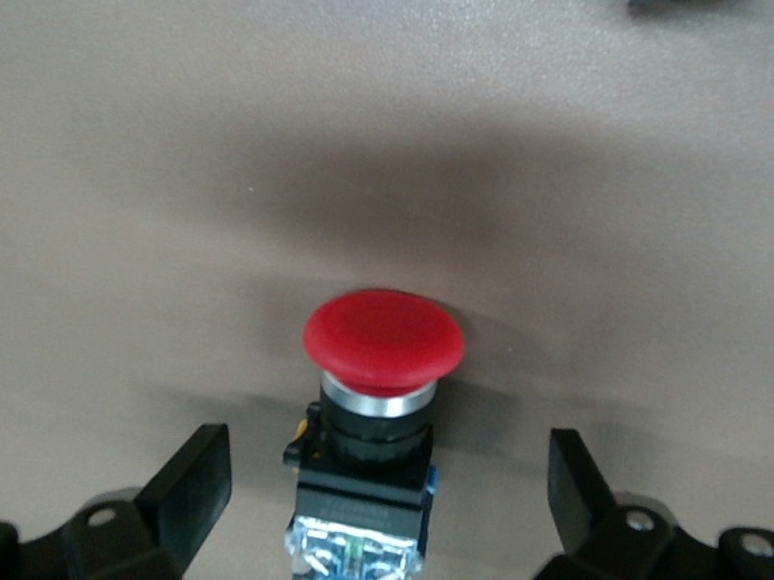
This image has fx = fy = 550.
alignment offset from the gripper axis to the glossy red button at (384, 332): Left by 0.001 m and up by 0.042 m
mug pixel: Mug not found
